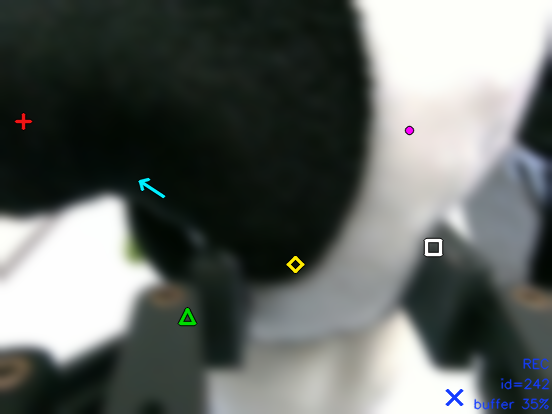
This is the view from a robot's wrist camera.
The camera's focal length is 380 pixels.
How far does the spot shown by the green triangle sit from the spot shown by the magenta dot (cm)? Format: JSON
{"value_cm": 5.0}
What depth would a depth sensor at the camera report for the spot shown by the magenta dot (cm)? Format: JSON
{"value_cm": 6.6}
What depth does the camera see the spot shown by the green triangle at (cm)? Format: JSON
{"value_cm": 6.2}
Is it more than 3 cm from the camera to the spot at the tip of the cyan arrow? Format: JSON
{"value": true}
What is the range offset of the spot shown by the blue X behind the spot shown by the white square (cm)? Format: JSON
{"value_cm": 11.8}
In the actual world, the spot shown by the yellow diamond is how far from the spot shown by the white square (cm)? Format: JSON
{"value_cm": 3.2}
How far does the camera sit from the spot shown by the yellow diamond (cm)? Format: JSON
{"value_cm": 7.8}
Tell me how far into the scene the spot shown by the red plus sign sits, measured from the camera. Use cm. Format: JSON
{"value_cm": 6.4}
